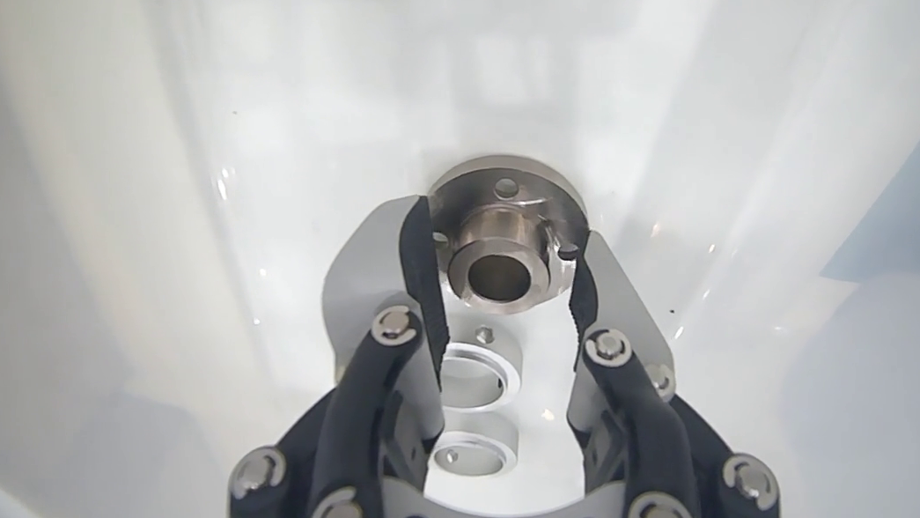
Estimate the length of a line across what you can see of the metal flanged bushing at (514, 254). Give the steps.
Physical size ~ 4.8 cm
Edges: (499, 156), (523, 310)
Apparent size = sqrt((523 - 499)**2 + (310 - 156)**2) = 156 px
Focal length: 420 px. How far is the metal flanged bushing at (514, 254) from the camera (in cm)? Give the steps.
Distance = focal length * physical size / apparent size = 420 * 4.8 / 156 = 12.9 cm
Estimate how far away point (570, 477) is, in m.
0.247
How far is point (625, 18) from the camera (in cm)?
10.0
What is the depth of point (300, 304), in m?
0.172
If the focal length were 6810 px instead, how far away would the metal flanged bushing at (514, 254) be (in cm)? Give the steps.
Distance = focal length * physical size / apparent size = 6810 * 4.8 / 156 = 209.5 cm
